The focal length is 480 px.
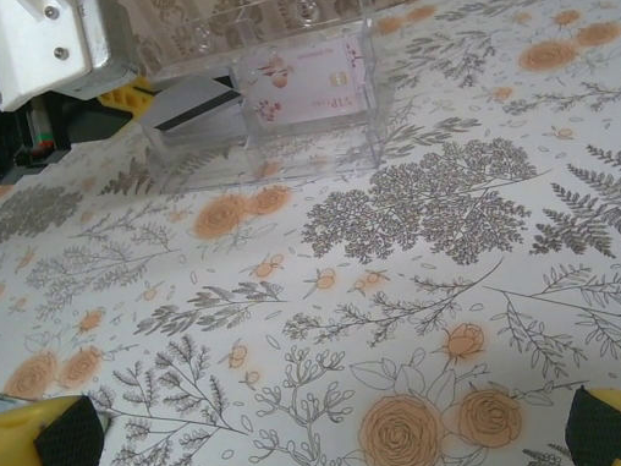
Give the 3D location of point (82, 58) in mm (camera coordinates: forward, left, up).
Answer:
(227, 107, 82)

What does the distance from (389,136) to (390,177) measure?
4.7 cm

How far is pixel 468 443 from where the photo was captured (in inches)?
8.10

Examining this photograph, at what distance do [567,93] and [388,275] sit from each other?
18.8 cm

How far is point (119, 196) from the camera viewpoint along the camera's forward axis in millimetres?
451

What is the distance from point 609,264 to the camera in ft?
0.77

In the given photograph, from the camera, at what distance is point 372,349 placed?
0.25 m

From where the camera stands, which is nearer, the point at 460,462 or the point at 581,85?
the point at 460,462

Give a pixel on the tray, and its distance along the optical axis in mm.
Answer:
(290, 148), 401 mm

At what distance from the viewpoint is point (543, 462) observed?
0.19 m

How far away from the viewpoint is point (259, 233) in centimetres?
34.7

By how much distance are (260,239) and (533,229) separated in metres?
0.18

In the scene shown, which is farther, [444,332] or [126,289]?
[126,289]

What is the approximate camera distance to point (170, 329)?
0.32 m

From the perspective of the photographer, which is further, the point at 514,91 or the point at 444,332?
the point at 514,91

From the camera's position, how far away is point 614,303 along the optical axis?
0.22 meters

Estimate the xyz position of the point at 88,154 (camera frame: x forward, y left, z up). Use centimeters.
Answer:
(53.5, 24.4, 8.6)

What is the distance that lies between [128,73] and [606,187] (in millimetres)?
268
